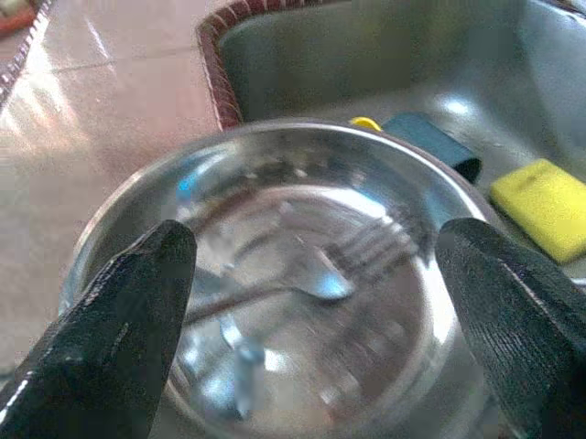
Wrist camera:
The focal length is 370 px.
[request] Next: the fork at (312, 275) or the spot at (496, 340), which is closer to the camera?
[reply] the spot at (496, 340)
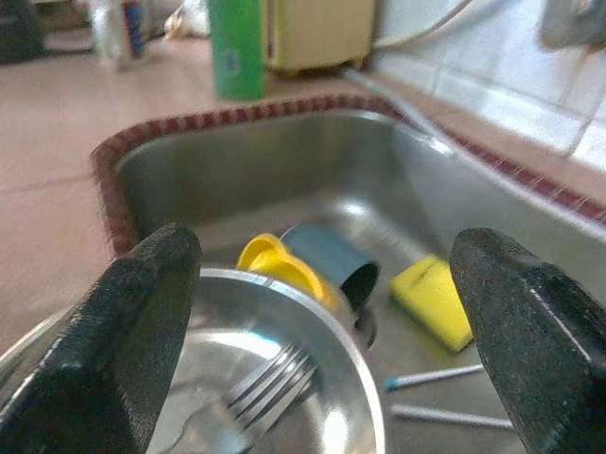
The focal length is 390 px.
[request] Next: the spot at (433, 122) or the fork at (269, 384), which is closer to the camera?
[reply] the fork at (269, 384)
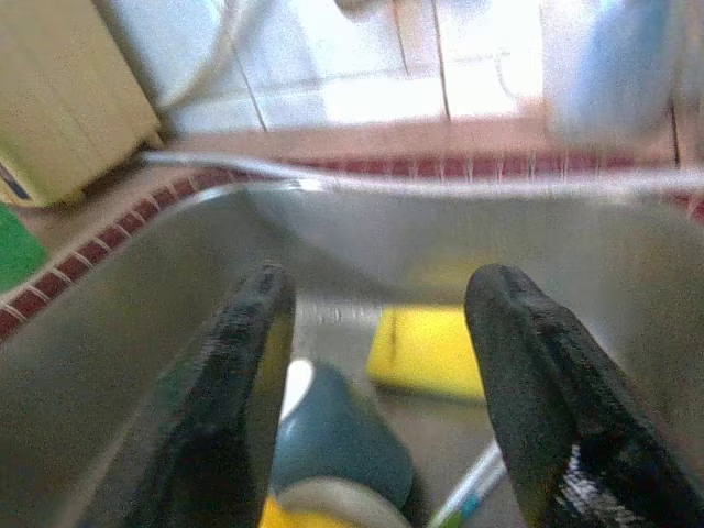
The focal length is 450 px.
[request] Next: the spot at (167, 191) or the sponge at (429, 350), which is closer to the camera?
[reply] the sponge at (429, 350)
